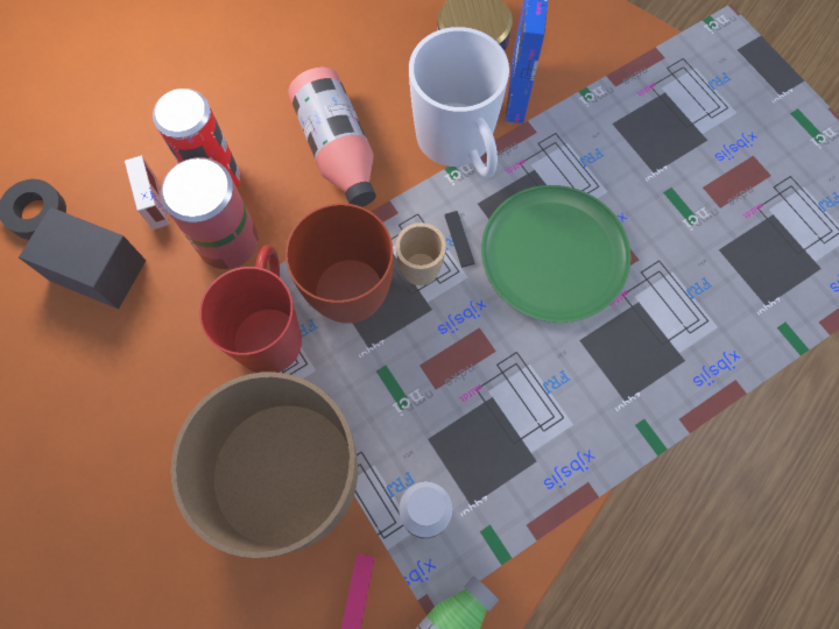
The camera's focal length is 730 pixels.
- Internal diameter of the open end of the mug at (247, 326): 79 mm
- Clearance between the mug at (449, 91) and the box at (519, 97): 11 mm
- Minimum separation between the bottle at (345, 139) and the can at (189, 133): 80 mm
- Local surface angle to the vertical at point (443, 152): 4 deg
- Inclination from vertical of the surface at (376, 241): 6 deg
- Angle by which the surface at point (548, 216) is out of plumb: 90 deg
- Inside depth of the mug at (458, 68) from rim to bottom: 112 mm
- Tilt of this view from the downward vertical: 18 deg
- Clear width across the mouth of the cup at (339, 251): 94 mm
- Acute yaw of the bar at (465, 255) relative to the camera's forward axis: 16 deg
